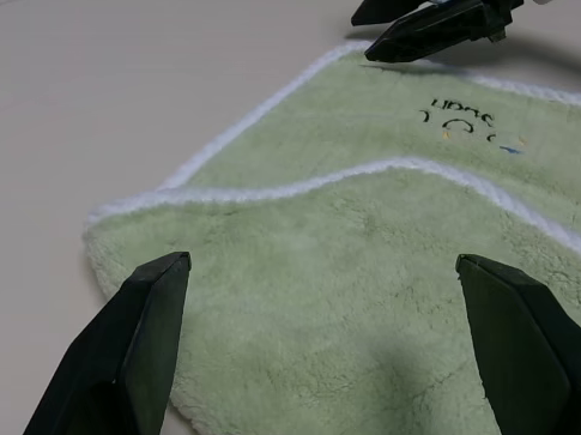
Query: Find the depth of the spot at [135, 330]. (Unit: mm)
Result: 81mm
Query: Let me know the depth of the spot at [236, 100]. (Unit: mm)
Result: 268mm
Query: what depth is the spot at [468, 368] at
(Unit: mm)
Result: 172mm
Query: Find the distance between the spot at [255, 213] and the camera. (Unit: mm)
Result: 204mm
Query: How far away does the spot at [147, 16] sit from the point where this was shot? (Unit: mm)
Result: 336mm
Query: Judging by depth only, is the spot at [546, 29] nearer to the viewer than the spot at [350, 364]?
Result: no
